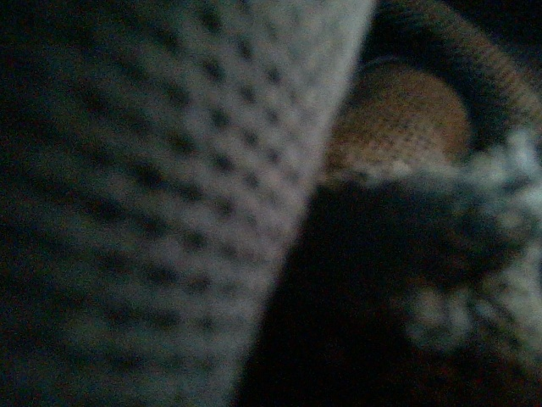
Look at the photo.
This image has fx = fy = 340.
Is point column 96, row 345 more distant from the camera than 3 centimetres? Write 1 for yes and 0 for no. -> 1
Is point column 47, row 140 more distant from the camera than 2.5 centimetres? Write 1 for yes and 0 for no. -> 1
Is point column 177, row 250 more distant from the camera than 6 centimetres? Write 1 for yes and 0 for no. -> 0
